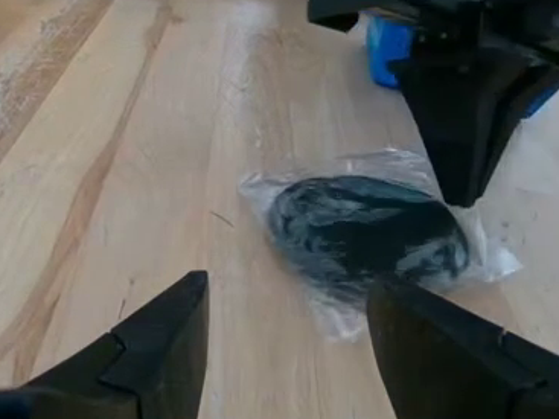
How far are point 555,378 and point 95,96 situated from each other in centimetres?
25.9

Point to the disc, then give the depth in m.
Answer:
[367,230], 0.226 m

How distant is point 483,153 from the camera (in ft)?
0.794

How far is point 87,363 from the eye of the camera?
0.064 meters

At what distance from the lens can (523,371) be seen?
2.63 inches

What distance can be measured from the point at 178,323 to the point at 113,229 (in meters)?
0.130

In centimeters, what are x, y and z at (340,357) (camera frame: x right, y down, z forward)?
(2.1, 5.2, 18.0)

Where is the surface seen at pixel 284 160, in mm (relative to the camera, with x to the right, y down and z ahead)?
(2, -26, 267)

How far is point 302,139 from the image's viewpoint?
11.38 inches

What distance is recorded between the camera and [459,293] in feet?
0.732

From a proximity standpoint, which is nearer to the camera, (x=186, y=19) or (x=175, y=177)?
(x=175, y=177)

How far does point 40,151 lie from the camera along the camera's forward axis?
0.727 ft

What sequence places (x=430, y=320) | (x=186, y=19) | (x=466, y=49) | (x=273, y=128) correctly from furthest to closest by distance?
1. (x=186, y=19)
2. (x=273, y=128)
3. (x=466, y=49)
4. (x=430, y=320)

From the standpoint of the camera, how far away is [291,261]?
0.690 feet

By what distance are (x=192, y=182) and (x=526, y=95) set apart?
16.1cm

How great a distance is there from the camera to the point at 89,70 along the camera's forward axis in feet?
0.952

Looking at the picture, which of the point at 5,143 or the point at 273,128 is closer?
the point at 5,143

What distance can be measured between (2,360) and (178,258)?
7.2 centimetres
